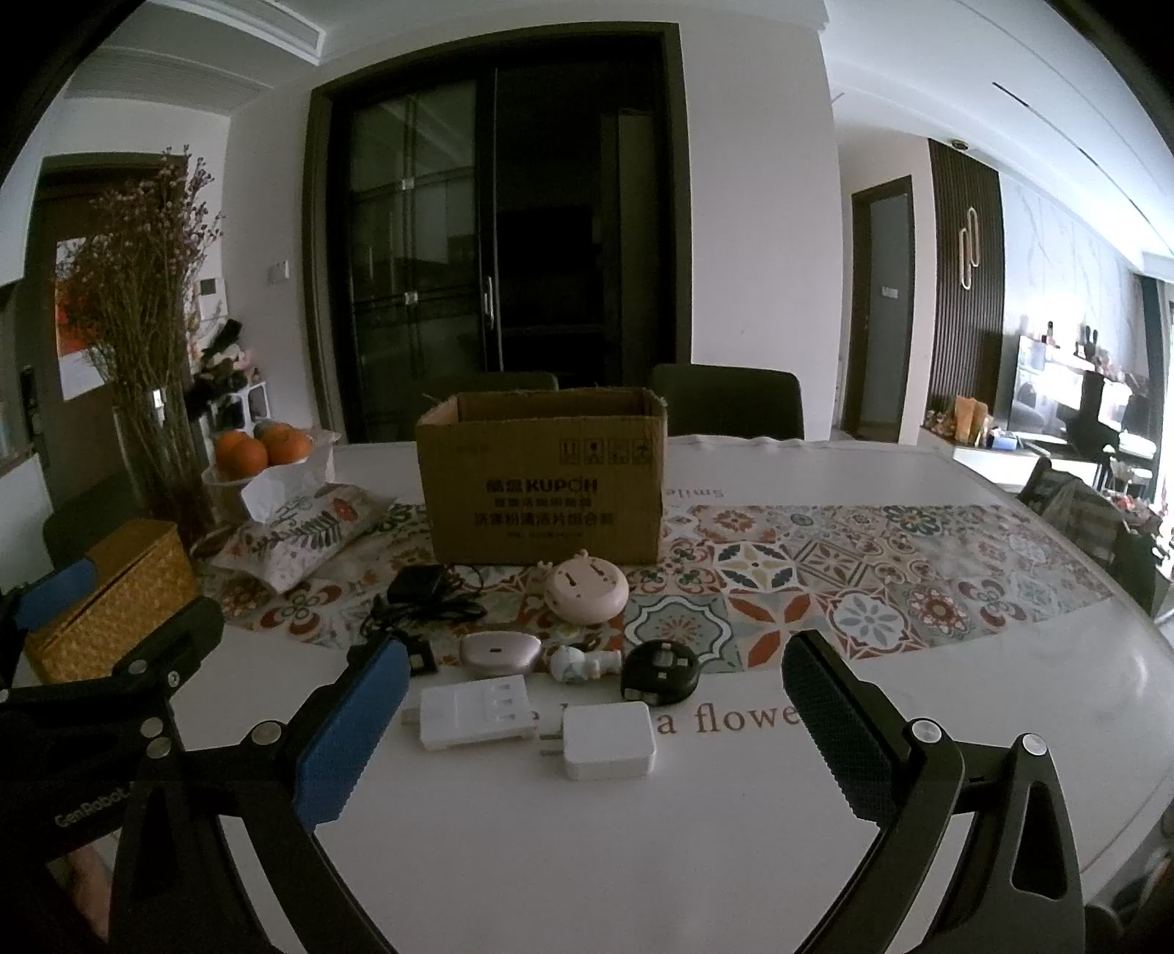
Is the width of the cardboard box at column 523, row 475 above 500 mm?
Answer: no
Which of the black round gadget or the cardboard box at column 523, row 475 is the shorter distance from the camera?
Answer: the black round gadget
